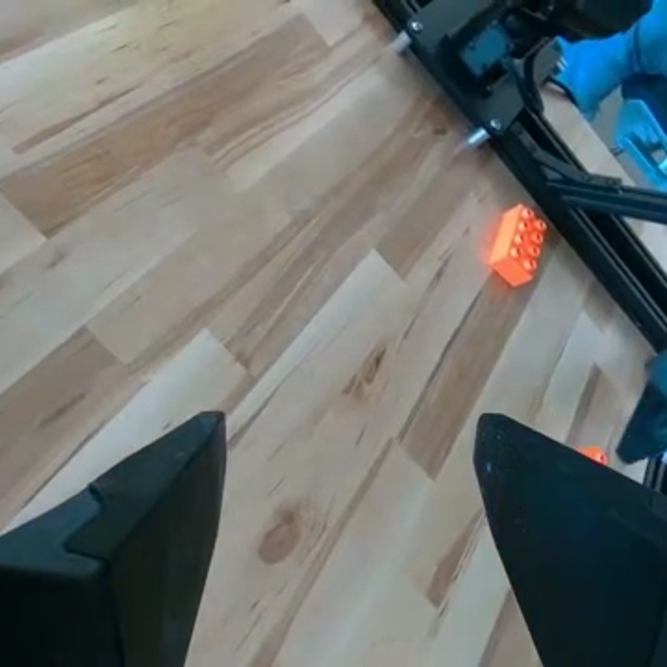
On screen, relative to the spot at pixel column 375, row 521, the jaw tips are higher.
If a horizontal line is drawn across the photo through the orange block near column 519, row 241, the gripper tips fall below it.
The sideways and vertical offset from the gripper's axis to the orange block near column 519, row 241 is 15.9 centimeters to the right and 3.6 centimeters down.
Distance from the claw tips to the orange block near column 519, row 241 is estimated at 41.9 centimeters.
